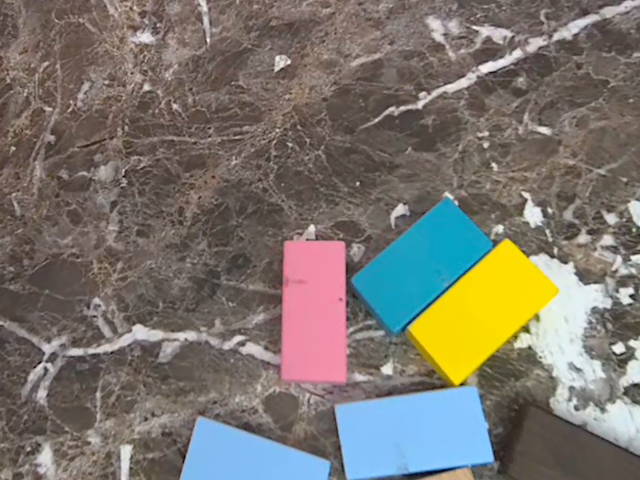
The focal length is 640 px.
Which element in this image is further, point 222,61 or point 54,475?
point 222,61

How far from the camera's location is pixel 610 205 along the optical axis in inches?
12.65

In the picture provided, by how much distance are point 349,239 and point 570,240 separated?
0.101m

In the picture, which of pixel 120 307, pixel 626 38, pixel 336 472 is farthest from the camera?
pixel 626 38

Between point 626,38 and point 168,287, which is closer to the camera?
point 168,287

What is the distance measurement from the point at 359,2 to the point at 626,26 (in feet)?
0.447

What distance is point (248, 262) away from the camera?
0.317 metres

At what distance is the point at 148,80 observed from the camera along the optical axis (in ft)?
1.136

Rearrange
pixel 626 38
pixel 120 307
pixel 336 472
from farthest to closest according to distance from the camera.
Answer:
pixel 626 38, pixel 120 307, pixel 336 472

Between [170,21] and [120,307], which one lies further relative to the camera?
[170,21]

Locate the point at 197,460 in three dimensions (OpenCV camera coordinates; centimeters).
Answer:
(-5.5, 8.8, 27.7)

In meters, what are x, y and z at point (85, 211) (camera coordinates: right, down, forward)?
(-0.126, -0.014, 0.325)

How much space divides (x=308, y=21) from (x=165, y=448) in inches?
8.80

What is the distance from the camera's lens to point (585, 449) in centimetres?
27.8

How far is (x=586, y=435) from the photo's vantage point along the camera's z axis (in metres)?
0.279

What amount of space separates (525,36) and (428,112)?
0.215 feet

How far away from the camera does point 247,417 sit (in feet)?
0.972

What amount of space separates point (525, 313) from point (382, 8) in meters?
0.171

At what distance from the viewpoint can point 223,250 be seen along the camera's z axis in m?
0.318

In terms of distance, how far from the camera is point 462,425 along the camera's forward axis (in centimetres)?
28.0

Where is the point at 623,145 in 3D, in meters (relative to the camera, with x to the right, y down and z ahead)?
(0.143, -0.044, 0.329)

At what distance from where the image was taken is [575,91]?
1.109 feet

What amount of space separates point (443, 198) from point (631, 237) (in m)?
0.087
